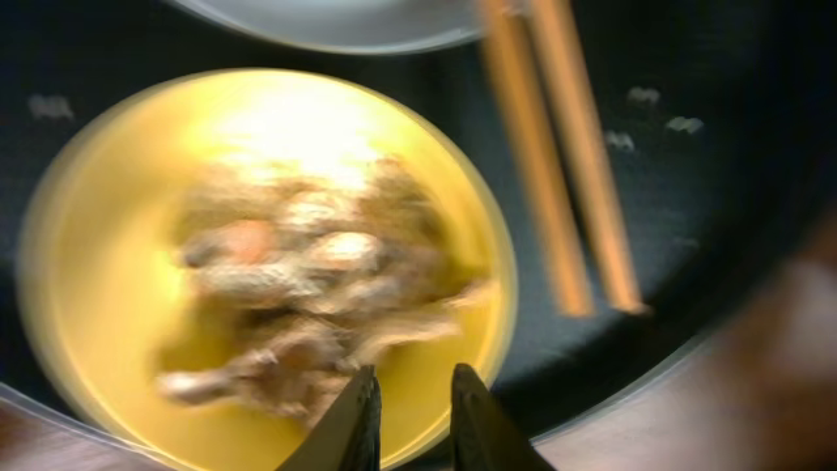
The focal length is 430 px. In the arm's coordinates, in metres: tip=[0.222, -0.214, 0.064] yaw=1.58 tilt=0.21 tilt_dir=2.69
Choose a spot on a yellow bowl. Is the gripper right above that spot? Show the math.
Yellow bowl: at (114, 327)
Where the gripper would land: (404, 309)
Gap right in the picture ≈ -0.083 m
Gap up in the picture ≈ 0.000 m
Picture right, in the arm's axes = (cos(yaw), sin(yaw)) = (cos(1.58), sin(1.58)) = (-0.009, 1.000)
Picture up, in the arm's axes = (-sin(yaw), cos(yaw)) = (-1.000, -0.009)
Move = gap right * picture right + gap up * picture up = -0.083 * (-0.009, 1.000) + 0.000 * (-1.000, -0.009) = (0.001, -0.083) m
Target = tip + move = (0.222, -0.214) + (0.001, -0.083) = (0.223, -0.297) m
Length of the move = sqrt(0.001^2 + (-0.083)^2) = 0.083 m
Lined up (within 0.02 m)? 0.083 >= 0.02, so no
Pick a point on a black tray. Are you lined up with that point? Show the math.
Black tray: at (727, 185)
Where the gripper would land: (404, 309)
Gap right in the picture ≈ 0.130 m
Gap up in the picture ≈ 0.035 m
Picture right, in the arm's axes = (cos(yaw), sin(yaw)) = (cos(1.58), sin(1.58)) = (-0.009, 1.000)
Picture up, in the arm's axes = (-sin(yaw), cos(yaw)) = (-1.000, -0.009)
Move = gap right * picture right + gap up * picture up = 0.130 * (-0.009, 1.000) + 0.035 * (-1.000, -0.009) = (-0.036, 0.130) m
Target = tip + move = (0.222, -0.214) + (-0.036, 0.130) = (0.186, -0.084) m
Length of the move = sqrt((-0.036)^2 + 0.130^2) = 0.135 m
Lined up (within 0.02 m)? 0.135 >= 0.02, so no
